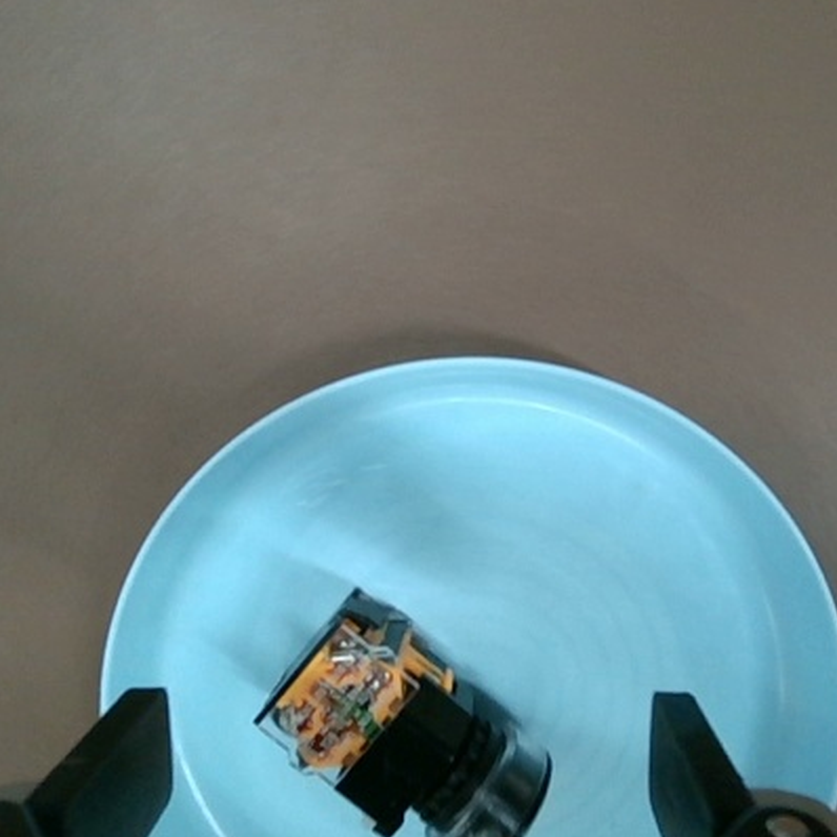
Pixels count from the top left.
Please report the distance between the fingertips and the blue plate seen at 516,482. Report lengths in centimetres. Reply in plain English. The distance from the fingertips to the blue plate seen at 516,482 is 7.1 centimetres.
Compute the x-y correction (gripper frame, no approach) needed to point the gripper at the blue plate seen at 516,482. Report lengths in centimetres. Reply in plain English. To center the blue plate seen at 516,482 on the tool axis, the gripper moves 2.4 centimetres to the right and 4.4 centimetres up.
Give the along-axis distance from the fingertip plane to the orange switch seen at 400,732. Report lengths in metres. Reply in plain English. Depth-wise, along the approach, the orange switch seen at 400,732 lies in front of the fingers by 0.027 metres.
